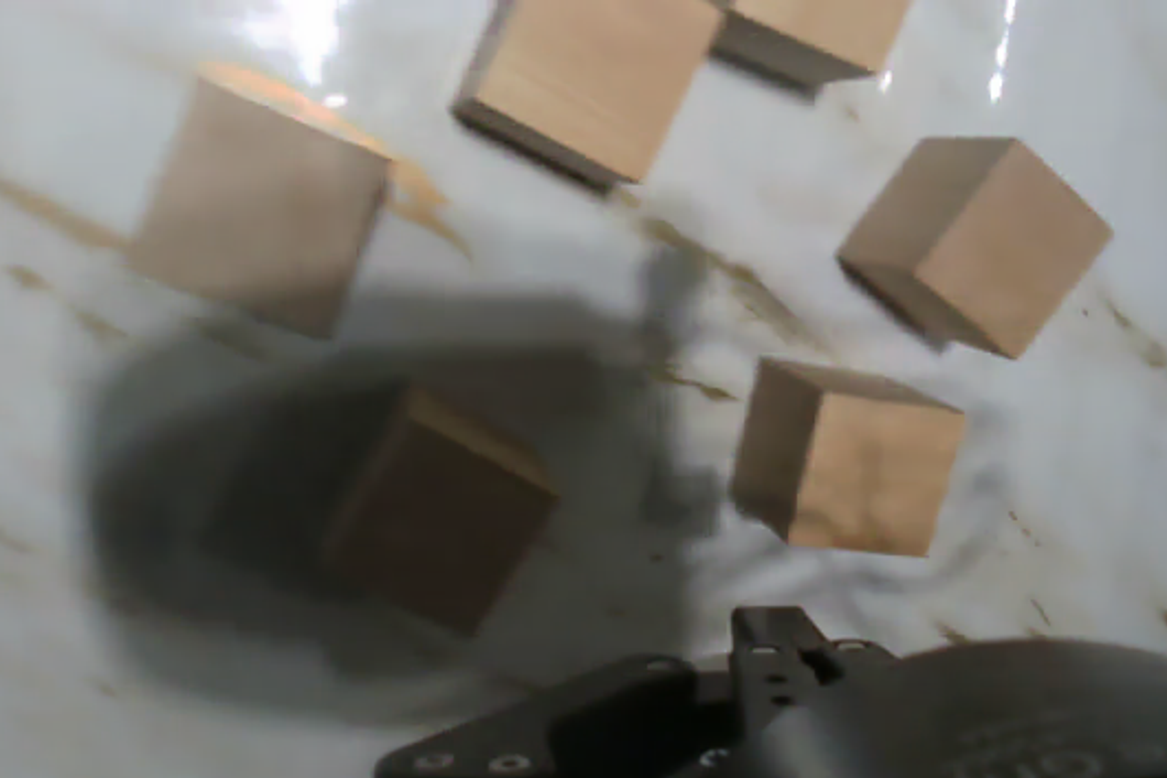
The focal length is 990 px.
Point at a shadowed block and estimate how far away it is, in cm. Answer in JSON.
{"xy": [260, 217], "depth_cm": 29.0}
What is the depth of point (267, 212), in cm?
29.0
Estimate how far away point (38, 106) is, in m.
0.32
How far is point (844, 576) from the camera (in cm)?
44.6
